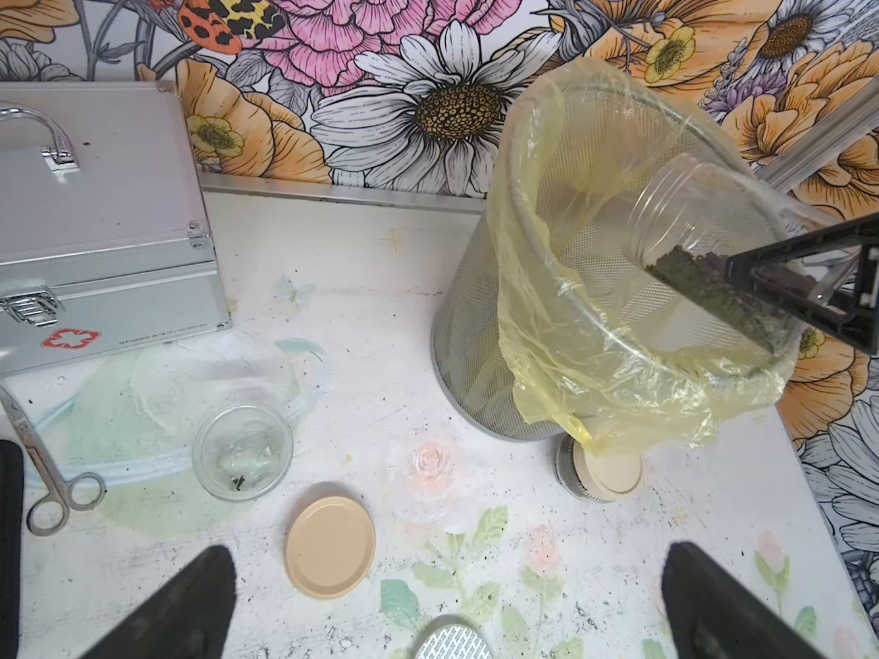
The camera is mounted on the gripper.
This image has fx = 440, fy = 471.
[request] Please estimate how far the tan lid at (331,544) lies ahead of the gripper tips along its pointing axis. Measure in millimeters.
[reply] 212 mm
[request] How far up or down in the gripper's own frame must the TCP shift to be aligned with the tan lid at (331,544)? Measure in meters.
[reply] down by 0.262 m
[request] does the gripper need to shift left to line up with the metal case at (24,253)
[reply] yes
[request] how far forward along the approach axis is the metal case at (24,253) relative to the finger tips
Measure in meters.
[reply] 0.220 m
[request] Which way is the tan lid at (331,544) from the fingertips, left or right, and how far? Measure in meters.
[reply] left by 0.113 m
